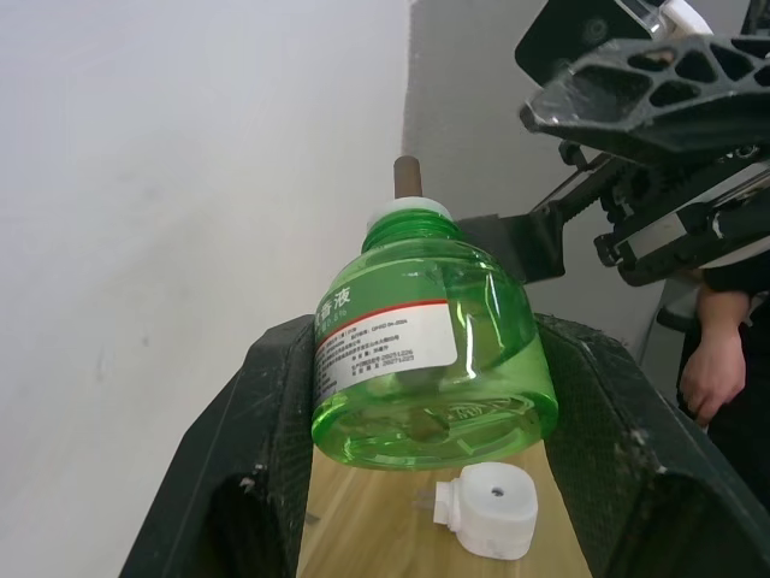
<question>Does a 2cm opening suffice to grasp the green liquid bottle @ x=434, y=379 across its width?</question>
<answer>No</answer>
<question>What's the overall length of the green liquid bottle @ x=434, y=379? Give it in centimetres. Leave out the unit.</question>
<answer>5.7</answer>
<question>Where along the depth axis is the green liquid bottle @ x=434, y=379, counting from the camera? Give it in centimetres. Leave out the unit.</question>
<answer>7.0</answer>
